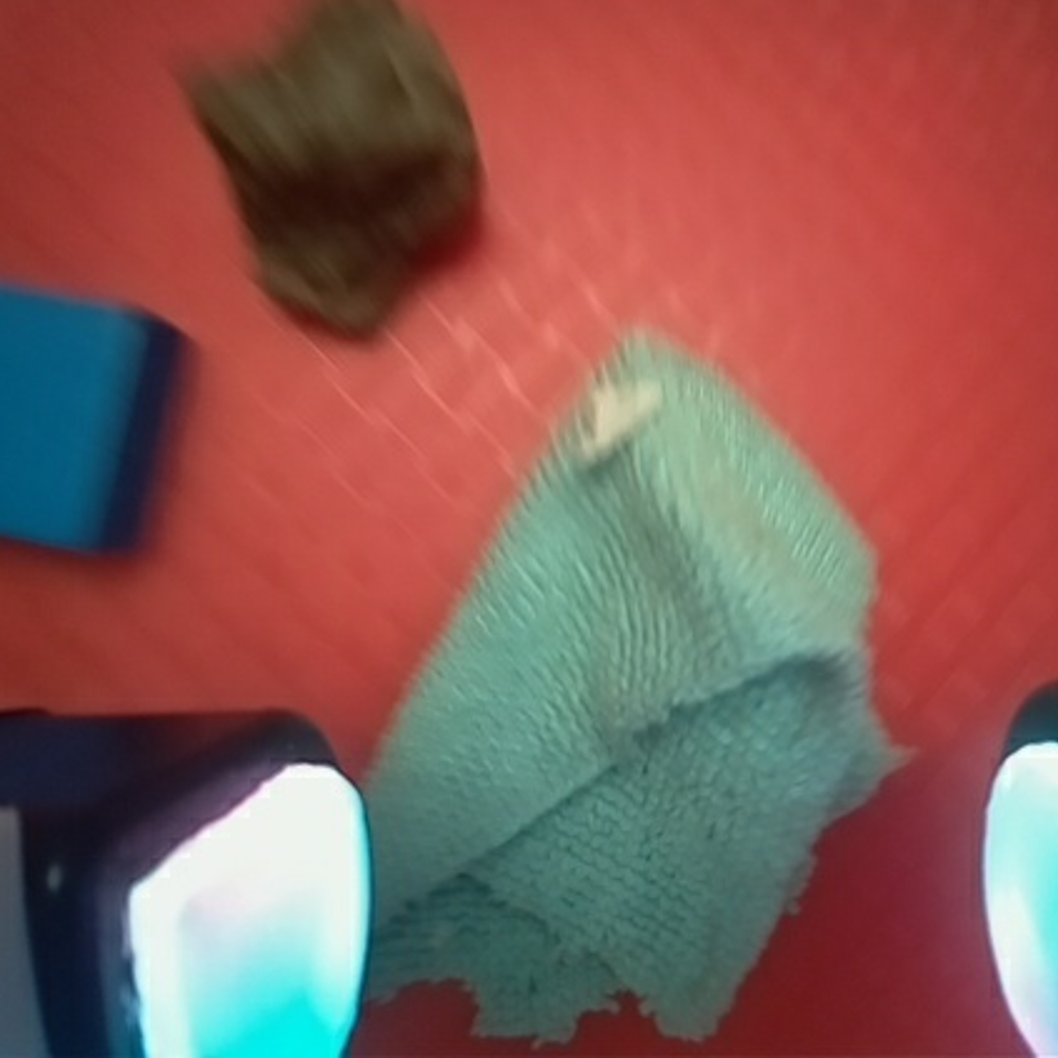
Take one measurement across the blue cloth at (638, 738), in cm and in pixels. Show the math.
Real span ≈ 5.4 cm
Edges: (448, 631), (816, 839)
Span in pixels = sqrt((816 - 448)^2 + (839 - 631)^2) = 423 px
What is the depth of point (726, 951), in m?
0.103
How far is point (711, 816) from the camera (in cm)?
10.1
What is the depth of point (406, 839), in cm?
9.8
